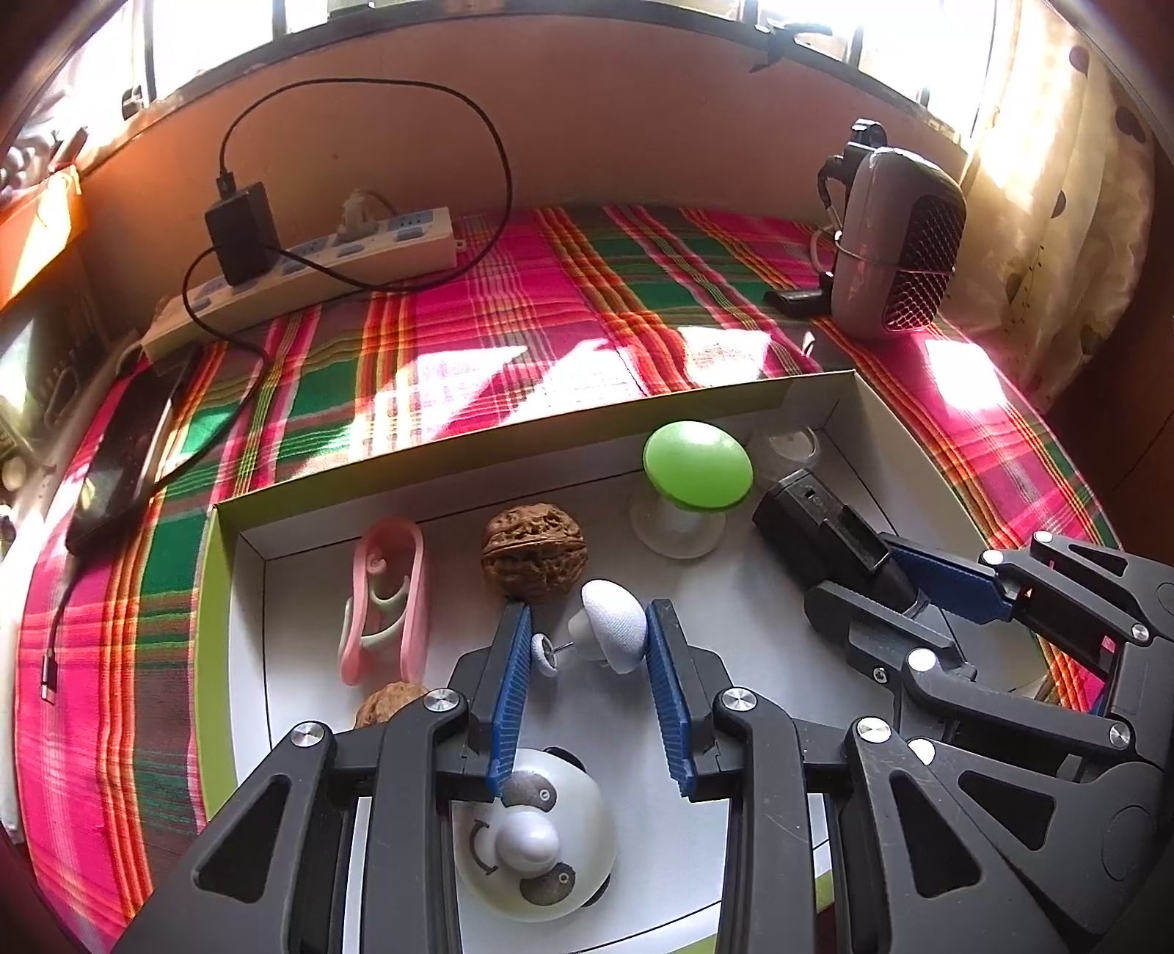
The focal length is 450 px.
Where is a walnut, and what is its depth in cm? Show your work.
Pixel: (532, 548)
Endpoints: (482, 565), (584, 539)
Span in pixels = sqrt((584 - 482)^2 + (565 - 539)^2) = 105 px
Real span: about 2.9 cm
Distance = focal length * real span / span in pixels = 450 * 2.9 / 105 = 12.4 cm
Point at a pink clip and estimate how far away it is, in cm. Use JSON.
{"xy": [389, 555], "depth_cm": 12.3}
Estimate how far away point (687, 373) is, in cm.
20.5
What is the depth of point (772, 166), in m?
0.351
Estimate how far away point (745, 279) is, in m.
0.282
